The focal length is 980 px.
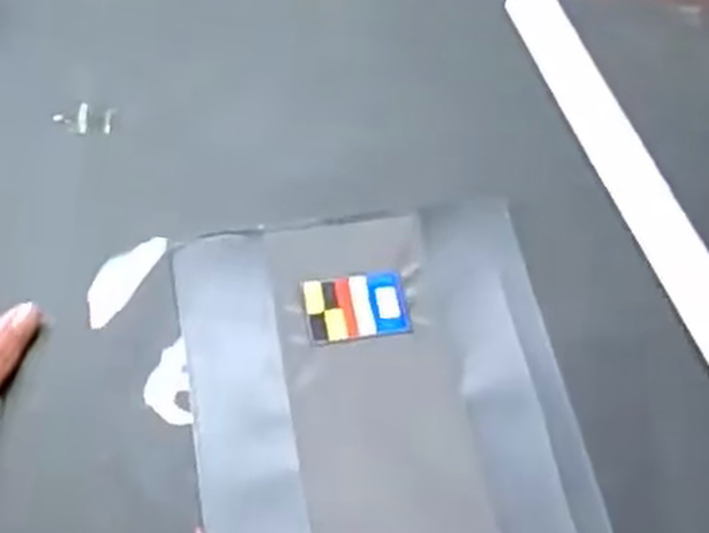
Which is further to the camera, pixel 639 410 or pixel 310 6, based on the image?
pixel 310 6

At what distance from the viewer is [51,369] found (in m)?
0.470

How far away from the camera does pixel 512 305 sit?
1.649 ft

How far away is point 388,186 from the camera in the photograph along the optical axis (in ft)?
1.730

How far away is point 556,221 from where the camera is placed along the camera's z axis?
52.6cm

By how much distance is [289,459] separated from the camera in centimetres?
46.6

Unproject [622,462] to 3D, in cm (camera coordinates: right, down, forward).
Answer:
(11.7, 8.5, 47.6)

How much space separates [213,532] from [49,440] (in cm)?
8.6

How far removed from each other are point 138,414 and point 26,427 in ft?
0.172

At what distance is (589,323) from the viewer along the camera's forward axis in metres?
0.502

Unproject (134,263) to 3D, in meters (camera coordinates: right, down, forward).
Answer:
(-0.113, -0.001, 0.494)

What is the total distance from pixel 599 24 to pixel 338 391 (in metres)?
0.284

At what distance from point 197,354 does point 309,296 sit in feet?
0.205

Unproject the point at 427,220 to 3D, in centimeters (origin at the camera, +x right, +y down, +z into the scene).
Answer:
(3.6, -2.5, 51.7)

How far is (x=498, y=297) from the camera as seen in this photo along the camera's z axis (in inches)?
19.79

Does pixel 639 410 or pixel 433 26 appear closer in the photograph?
pixel 639 410

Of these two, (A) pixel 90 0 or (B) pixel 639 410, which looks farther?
(A) pixel 90 0

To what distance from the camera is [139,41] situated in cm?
55.7

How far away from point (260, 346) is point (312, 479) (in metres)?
0.067

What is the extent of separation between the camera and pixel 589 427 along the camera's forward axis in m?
0.482

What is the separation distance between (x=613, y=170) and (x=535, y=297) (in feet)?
0.303
